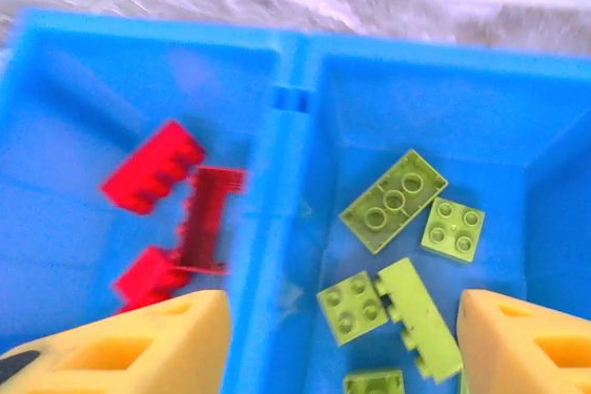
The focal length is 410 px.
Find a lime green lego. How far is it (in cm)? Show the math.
Location: (393, 200)
Endpoints: (356, 235), (429, 165)
Span in pixels = √((429 − 356)² + (235 − 165)²) = 101 px
Actual span ≈ 6.3 cm
Depth = focal length × actual span ÷ span in pixels = 410 × 6.3 ÷ 101 = 25.6 cm
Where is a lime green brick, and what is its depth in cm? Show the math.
Location: (370, 389)
Endpoints: (344, 389), (404, 389)
Span in pixels = 404 − 344 = 60 px
Actual span ≈ 3.3 cm
Depth = focal length × actual span ÷ span in pixels = 410 × 3.3 ÷ 60 = 22.6 cm
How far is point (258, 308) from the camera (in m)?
0.157
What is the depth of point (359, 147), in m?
0.283
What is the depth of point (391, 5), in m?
0.332
